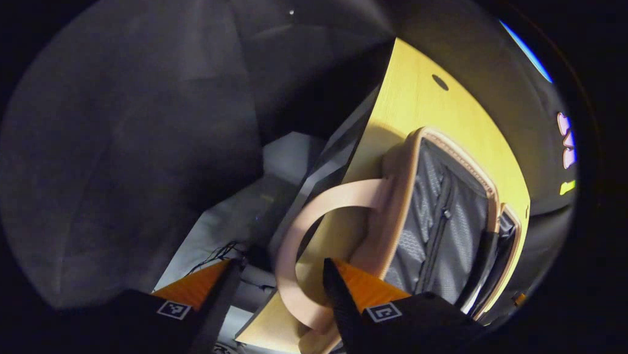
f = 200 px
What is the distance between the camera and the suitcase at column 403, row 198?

~13.9 cm

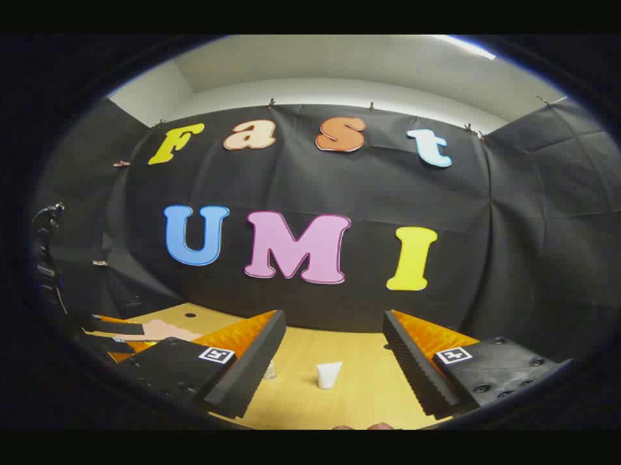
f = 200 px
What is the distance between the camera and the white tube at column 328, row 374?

~32.6 cm

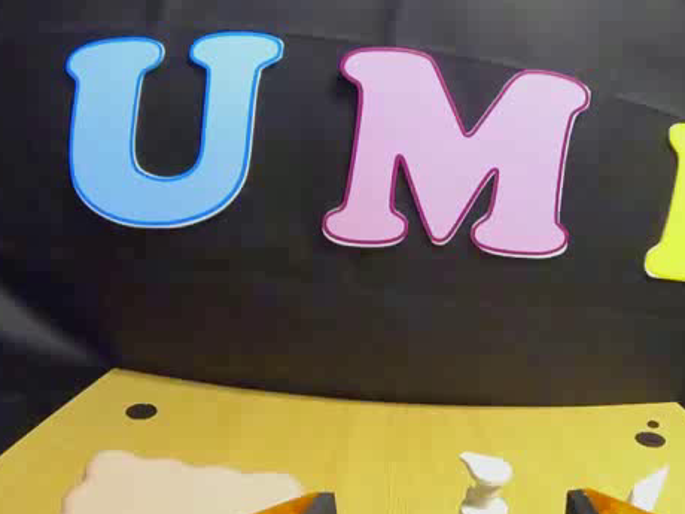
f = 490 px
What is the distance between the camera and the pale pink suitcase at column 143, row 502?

~32.7 cm

